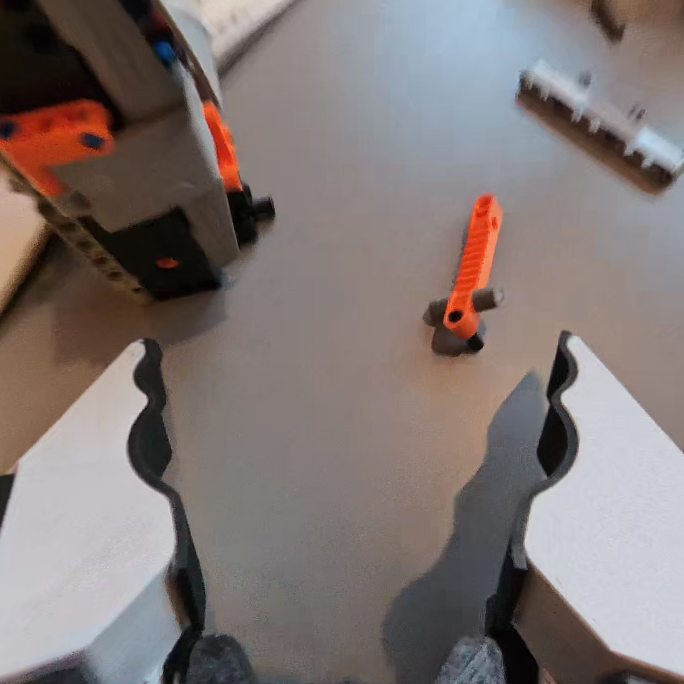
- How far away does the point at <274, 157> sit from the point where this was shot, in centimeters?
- 21 cm.
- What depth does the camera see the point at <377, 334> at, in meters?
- 0.17 m.
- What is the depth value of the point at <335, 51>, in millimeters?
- 227 mm.
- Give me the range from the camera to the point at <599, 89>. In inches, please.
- 8 in.
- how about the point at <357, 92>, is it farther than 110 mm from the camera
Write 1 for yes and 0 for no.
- 1
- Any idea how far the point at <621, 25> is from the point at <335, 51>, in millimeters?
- 117 mm.
